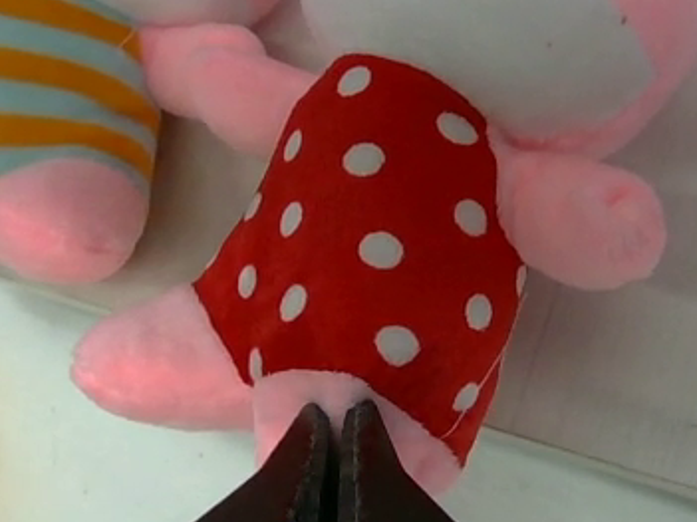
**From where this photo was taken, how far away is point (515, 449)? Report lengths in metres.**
approx. 0.256 m

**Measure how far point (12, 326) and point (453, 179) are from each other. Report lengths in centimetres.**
approx. 27.2 cm

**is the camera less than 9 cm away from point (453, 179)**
no

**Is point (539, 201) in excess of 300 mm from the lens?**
no

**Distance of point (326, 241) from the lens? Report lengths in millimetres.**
approx. 153 mm

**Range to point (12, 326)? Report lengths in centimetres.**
approx. 36.1 cm

